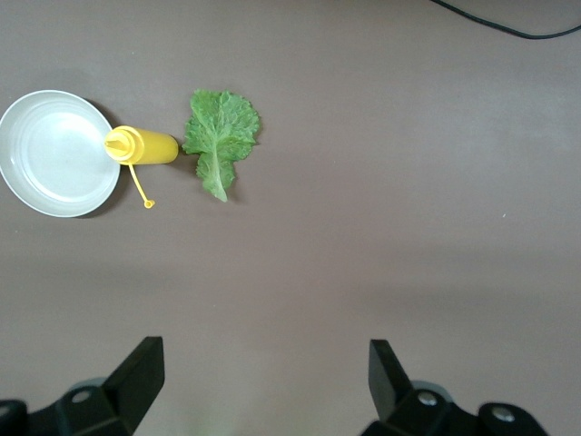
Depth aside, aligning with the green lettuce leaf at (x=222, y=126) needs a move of 0.094 m left and 0.159 m up.
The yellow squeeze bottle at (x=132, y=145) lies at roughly 0.425 m from the camera.
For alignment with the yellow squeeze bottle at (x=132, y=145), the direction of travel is left.
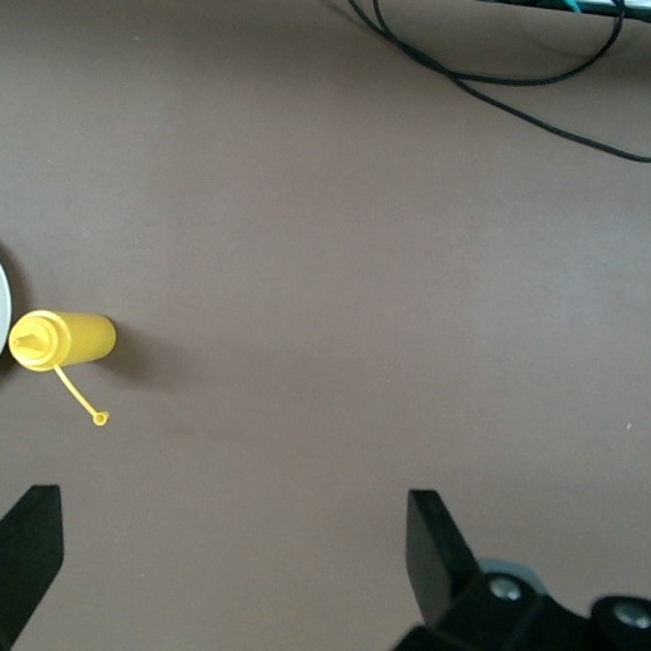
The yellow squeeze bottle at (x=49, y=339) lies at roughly 0.451 m from the camera.
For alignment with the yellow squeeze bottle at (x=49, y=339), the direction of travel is left.
